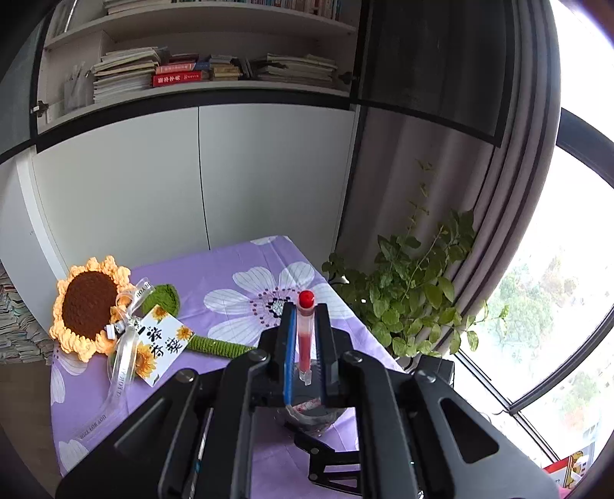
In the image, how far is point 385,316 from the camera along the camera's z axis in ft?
1.788

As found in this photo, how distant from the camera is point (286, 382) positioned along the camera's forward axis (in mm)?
72

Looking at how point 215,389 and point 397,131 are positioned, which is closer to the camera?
point 215,389

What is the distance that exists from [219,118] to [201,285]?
0.426 m

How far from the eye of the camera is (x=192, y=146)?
20.47 inches

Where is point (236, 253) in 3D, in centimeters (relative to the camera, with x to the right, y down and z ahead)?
(-15.8, 0.7, 50.0)

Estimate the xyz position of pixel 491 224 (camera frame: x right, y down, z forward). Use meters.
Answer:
(0.501, -0.072, 0.501)

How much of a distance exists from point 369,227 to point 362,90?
1.727 feet

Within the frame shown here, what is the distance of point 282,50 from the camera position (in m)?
0.694

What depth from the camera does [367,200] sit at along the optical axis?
882mm

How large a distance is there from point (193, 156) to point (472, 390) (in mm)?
1490

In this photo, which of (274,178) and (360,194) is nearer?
(274,178)

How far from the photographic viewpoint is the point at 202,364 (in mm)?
287

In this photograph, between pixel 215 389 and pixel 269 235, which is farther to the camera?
pixel 269 235

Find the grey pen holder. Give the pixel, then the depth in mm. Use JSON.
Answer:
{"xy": [311, 416], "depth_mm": 173}

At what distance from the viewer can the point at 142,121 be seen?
0.404m

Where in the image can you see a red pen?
[306,338]

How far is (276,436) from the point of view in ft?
0.723

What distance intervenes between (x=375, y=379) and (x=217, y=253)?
1.590 ft
